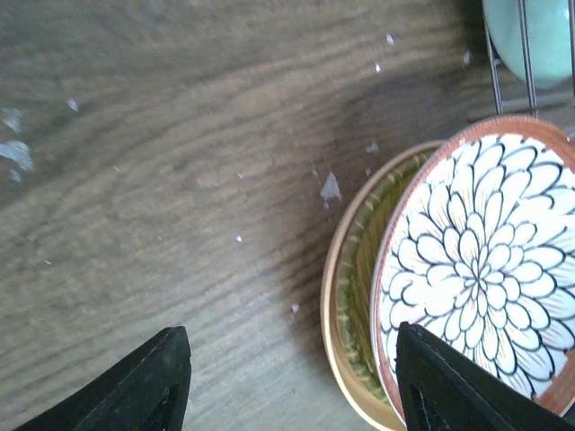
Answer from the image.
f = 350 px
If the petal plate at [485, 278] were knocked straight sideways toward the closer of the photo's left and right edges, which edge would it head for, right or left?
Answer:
right
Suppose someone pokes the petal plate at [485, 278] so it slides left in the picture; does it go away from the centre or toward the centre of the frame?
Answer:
toward the centre
